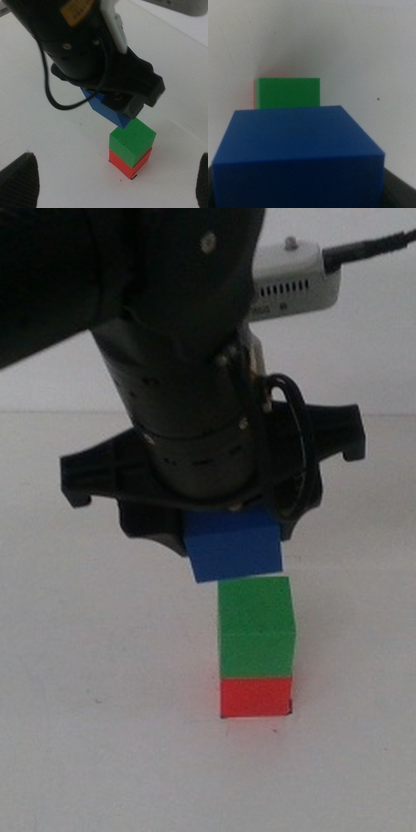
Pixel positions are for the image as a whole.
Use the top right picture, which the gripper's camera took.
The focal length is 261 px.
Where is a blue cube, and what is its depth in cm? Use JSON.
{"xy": [296, 156], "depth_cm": 8.7}
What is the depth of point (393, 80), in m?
0.324
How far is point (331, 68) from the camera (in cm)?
30.9
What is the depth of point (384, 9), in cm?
31.7
